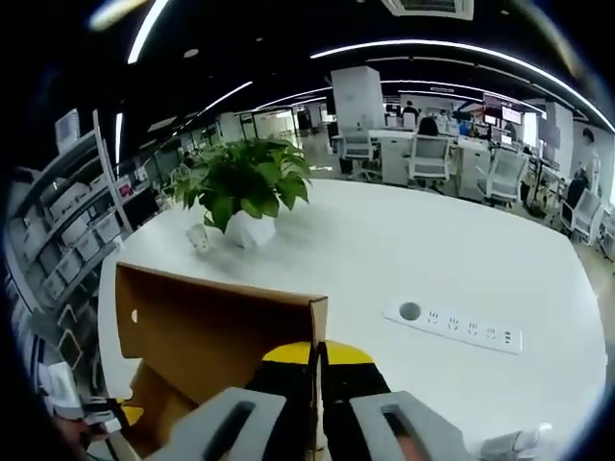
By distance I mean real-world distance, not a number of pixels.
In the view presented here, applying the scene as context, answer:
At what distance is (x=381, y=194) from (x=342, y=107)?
4.718 m

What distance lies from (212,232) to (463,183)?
280.0 centimetres

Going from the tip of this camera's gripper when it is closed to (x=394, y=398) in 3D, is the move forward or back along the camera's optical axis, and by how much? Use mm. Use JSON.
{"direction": "back", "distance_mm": 75}

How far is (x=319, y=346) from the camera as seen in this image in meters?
0.105

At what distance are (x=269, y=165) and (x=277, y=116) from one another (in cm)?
570.8

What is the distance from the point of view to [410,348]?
0.271m

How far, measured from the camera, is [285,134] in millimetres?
5106

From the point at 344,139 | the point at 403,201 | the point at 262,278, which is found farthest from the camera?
the point at 344,139

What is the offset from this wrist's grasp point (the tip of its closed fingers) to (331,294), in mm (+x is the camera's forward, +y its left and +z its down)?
(265, -14, 36)

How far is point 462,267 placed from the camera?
0.382 metres

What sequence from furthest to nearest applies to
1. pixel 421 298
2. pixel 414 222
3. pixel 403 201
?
pixel 403 201 → pixel 414 222 → pixel 421 298

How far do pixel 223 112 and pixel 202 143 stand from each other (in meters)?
1.063

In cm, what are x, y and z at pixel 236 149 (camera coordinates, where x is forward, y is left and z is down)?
(40.3, 18.8, -22.9)

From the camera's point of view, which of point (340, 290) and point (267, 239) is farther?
point (267, 239)

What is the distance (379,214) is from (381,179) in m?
2.612

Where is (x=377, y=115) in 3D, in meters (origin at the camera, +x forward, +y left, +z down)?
(4.068, -1.445, -3.249)

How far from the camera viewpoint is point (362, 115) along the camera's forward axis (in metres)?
4.117

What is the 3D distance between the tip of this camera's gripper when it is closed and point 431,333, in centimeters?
25.2

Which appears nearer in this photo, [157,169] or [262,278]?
[262,278]

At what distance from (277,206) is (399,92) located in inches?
243.64

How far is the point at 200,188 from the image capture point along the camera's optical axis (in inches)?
16.95

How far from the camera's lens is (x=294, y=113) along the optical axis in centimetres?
475.9

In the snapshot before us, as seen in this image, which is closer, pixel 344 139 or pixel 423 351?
pixel 423 351

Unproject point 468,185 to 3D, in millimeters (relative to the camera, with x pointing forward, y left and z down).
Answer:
(2042, -1969, -817)

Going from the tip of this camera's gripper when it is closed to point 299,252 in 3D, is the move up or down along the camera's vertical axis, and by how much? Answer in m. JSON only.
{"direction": "up", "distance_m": 0.045}

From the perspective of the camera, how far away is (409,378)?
0.230 metres

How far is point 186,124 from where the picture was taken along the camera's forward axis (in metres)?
3.983
